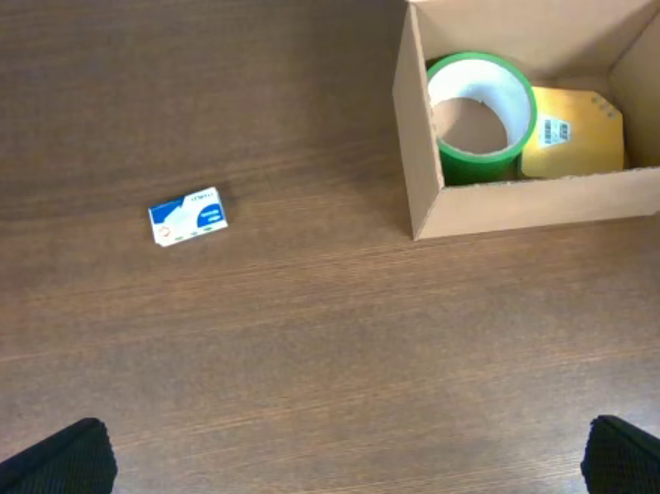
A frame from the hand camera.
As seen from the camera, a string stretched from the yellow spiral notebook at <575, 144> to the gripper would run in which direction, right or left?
Left
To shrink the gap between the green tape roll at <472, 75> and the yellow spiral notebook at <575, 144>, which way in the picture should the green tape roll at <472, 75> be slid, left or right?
Right
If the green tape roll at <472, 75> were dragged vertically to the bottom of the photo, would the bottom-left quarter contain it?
No
